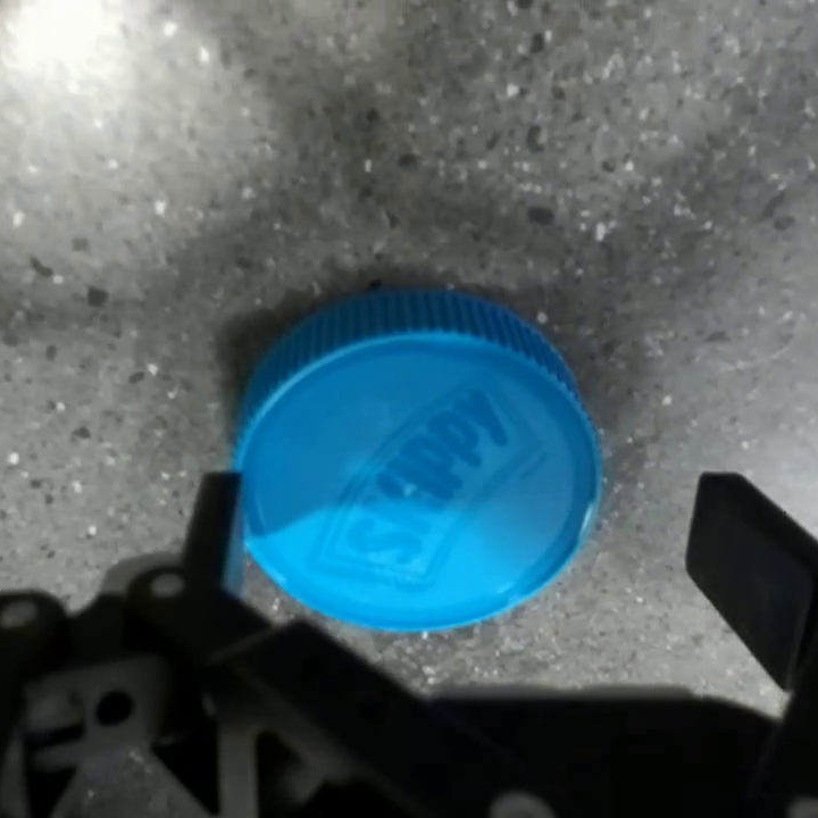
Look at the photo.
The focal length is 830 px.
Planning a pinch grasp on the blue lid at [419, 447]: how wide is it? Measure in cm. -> ~6.8 cm
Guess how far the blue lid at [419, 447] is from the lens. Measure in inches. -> ~6.1 in
